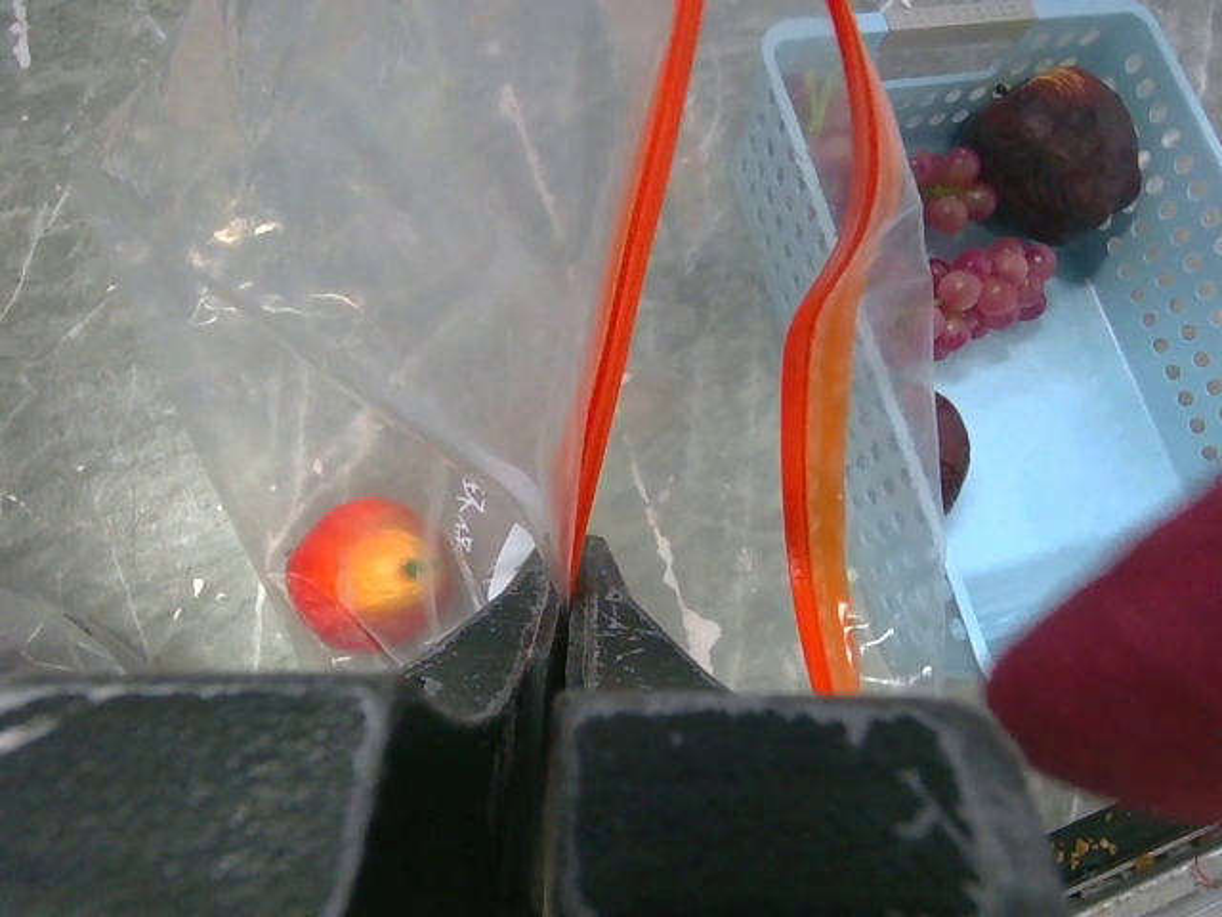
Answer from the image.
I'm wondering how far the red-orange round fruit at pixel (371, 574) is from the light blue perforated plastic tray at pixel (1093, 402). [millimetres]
369 millimetres
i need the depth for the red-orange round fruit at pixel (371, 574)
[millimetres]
268 millimetres
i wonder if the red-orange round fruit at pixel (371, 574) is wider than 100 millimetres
no
